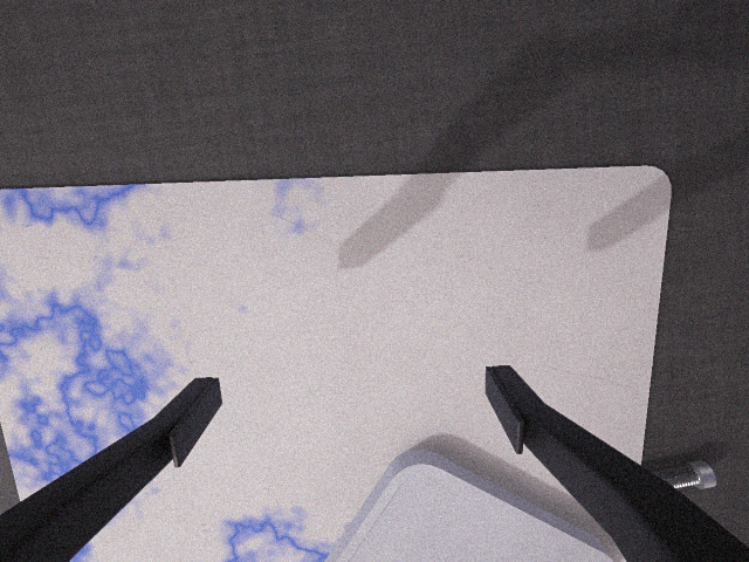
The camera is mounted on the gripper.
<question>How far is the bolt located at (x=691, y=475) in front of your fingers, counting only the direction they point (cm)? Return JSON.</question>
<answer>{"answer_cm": 4.4}</answer>
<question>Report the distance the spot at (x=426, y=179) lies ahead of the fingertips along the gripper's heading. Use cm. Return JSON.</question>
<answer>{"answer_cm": 5.4}</answer>
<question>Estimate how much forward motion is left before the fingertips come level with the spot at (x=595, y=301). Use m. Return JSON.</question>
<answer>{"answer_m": 0.054}</answer>
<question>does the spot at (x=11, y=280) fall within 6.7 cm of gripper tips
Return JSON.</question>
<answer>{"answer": false}</answer>
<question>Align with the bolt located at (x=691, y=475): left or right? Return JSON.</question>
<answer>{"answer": "right"}</answer>
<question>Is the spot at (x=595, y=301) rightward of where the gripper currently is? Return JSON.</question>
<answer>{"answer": true}</answer>
